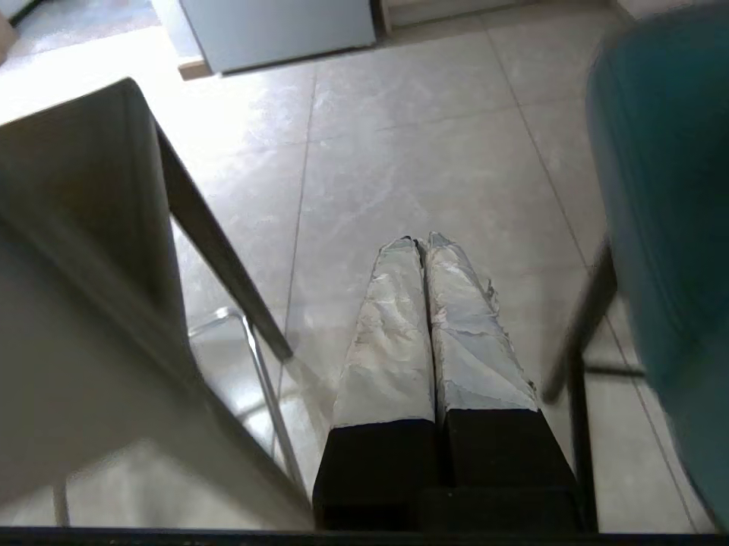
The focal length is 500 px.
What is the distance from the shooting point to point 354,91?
1597mm

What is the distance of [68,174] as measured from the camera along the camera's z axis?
0.426 metres

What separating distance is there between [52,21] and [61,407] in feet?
10.262

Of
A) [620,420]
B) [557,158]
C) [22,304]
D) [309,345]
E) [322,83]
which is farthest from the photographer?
[322,83]

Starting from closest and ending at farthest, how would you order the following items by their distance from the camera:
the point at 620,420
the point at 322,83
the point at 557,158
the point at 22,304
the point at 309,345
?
the point at 22,304 < the point at 620,420 < the point at 309,345 < the point at 557,158 < the point at 322,83

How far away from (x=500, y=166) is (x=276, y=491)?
1.036 metres

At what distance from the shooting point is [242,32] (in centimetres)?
178.2

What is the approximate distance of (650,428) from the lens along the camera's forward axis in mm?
754

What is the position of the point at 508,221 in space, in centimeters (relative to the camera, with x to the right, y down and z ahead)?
(32.6, -11.6, 111.3)

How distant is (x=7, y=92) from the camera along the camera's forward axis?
2144 millimetres

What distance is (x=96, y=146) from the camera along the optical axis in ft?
1.473

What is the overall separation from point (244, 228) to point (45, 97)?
140.4cm

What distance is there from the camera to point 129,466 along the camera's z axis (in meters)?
0.859

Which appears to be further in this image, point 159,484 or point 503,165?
point 503,165

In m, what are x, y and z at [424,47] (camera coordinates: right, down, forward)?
(0.208, -0.774, 1.691)

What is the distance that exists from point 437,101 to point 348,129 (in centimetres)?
28.2

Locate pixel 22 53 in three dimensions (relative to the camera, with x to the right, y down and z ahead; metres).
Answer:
(-1.650, -1.062, 2.410)

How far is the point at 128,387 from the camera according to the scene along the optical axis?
0.859 ft

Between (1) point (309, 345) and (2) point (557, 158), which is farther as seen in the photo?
(2) point (557, 158)

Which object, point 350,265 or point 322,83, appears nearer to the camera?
point 350,265

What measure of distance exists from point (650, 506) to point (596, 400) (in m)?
0.172

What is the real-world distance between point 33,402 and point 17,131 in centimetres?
37.8

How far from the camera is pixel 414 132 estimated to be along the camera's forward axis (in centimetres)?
140.6
